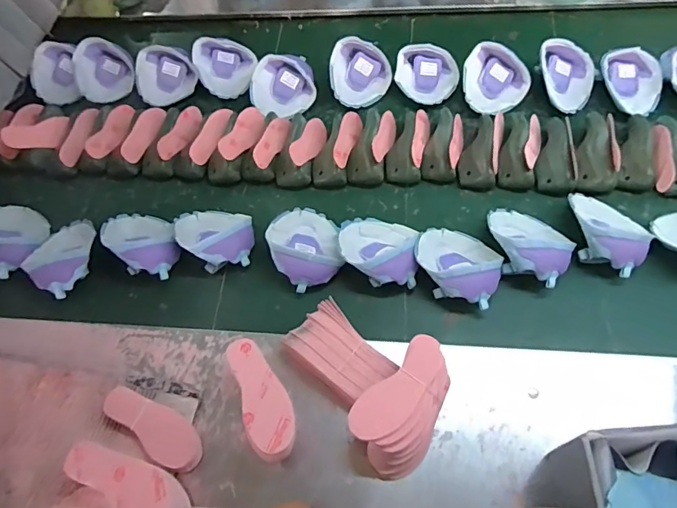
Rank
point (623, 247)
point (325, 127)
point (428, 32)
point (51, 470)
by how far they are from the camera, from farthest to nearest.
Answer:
point (428, 32) > point (325, 127) > point (623, 247) > point (51, 470)

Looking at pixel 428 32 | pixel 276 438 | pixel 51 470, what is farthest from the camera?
pixel 428 32

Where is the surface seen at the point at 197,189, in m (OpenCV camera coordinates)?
(-0.274, -0.126, 0.896)

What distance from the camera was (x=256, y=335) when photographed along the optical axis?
70.7cm

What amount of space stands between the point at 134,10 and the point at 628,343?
1271mm

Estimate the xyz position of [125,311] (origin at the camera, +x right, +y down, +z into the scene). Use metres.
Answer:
(-0.362, 0.097, 0.783)

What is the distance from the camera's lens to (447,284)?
2.281 feet

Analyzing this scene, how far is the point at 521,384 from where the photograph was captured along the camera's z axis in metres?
0.65

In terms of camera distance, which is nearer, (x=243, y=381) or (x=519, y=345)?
(x=243, y=381)

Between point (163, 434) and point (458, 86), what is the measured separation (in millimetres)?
800

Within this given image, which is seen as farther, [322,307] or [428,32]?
[428,32]

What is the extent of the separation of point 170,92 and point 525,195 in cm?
76.0

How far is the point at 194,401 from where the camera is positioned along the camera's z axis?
65.9 cm

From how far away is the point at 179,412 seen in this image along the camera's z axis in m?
0.65

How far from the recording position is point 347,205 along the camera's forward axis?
2.761ft

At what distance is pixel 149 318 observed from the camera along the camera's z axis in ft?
2.55

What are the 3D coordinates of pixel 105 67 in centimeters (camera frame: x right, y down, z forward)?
(-51.6, -41.3, 102.3)

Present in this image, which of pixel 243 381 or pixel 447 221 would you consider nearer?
pixel 243 381

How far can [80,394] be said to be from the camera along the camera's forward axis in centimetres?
67.2

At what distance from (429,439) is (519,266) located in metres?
0.29

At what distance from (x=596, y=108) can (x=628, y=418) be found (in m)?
0.59

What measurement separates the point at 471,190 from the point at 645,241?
0.915ft

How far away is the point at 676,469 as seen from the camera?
1.793 feet
